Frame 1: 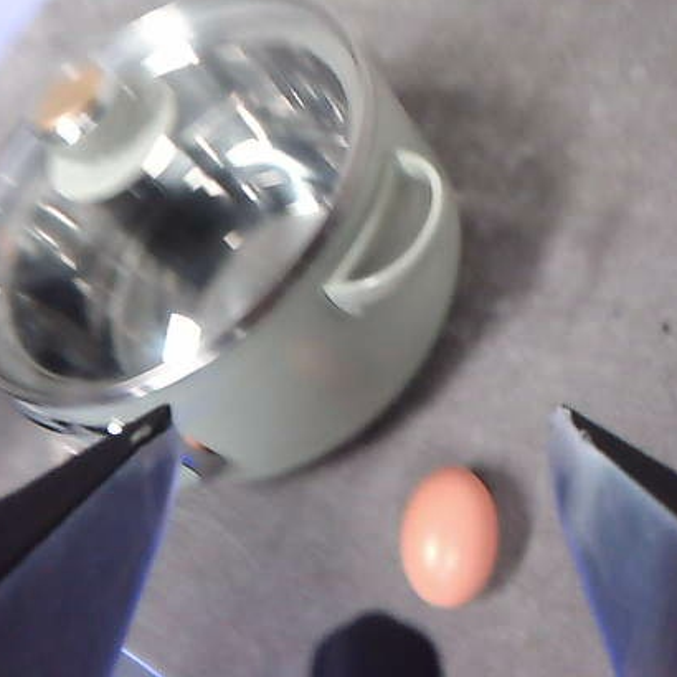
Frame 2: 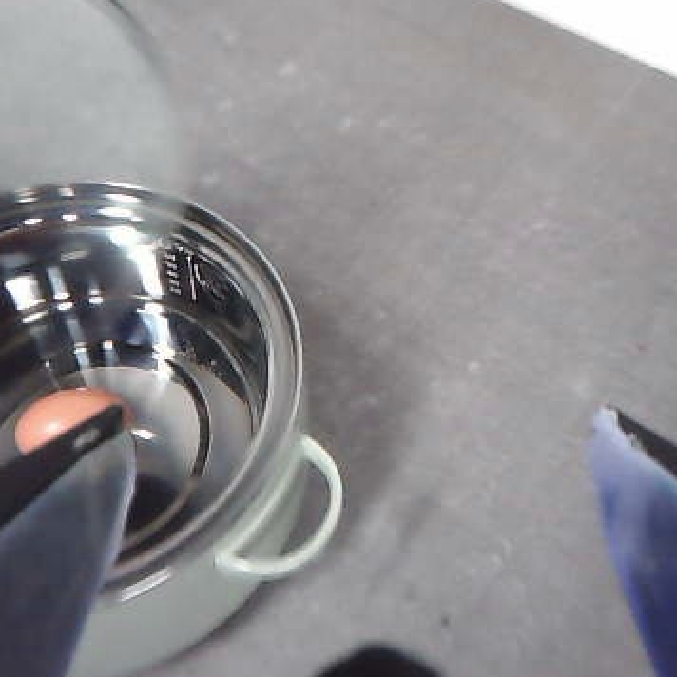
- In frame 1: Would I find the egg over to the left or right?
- right
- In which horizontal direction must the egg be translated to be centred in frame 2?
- right
